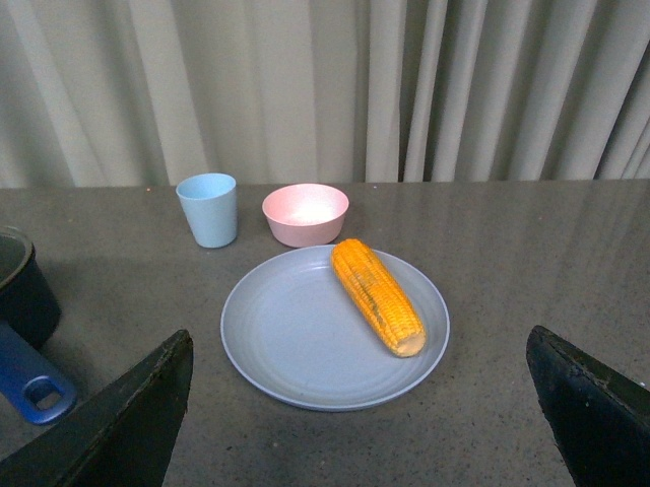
Input: Is the surface at (379, 406) more distant from the camera than 870 mm?
a) No b) Yes
Output: a
Input: camera distance: the surface at (312, 99) less than the surface at (362, 318)?
a) Yes b) No
Output: b
Input: What distance is the surface at (251, 440) from the camera at?
a) 323 mm b) 191 mm
Output: a
Input: Say which is more distant from the camera: the surface at (516, 327) or the surface at (516, 54).
a) the surface at (516, 54) b) the surface at (516, 327)
Output: a
Input: From the surface at (569, 271), how far is the surface at (516, 54)?
a) 499 mm b) 223 mm c) 334 mm
Output: c
Input: For this image, determine the depth of the surface at (569, 271).
a) 991 mm b) 258 mm c) 1943 mm d) 506 mm
Output: d
